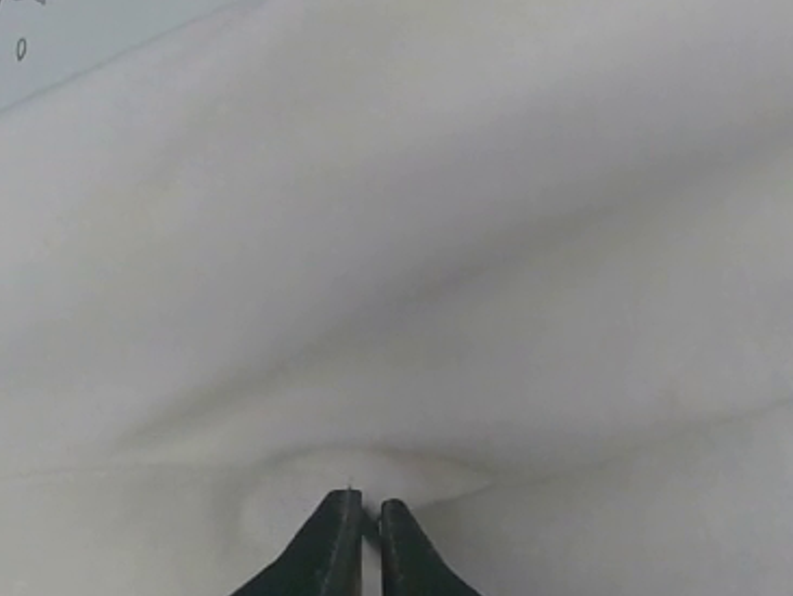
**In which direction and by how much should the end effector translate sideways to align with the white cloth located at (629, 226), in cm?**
Right: 4.4 centimeters

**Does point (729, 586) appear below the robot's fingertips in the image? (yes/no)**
Yes

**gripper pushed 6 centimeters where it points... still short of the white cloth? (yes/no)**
No

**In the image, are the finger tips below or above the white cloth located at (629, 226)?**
Below

